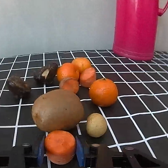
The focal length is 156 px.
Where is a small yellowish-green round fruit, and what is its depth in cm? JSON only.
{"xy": [96, 125], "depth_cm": 16.5}
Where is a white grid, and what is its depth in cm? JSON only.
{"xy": [154, 113], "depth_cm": 20.5}
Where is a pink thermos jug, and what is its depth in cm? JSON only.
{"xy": [137, 10], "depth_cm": 31.9}
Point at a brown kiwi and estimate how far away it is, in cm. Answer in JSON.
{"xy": [57, 110], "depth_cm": 15.5}
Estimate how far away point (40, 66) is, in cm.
35.1
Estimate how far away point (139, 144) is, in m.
0.161
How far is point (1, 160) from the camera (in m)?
0.088
